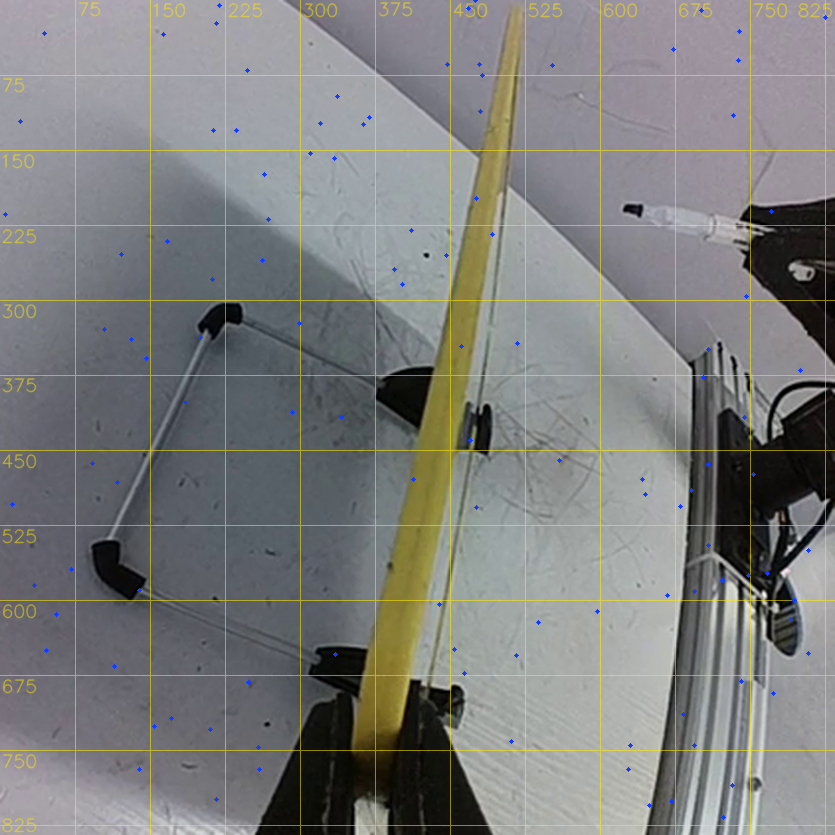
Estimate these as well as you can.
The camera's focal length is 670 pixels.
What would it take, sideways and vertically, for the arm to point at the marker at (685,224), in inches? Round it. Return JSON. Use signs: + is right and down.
{"right_in": 4, "down_in": -2}

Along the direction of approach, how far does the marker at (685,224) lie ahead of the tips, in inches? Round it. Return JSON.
{"value_in": 6}

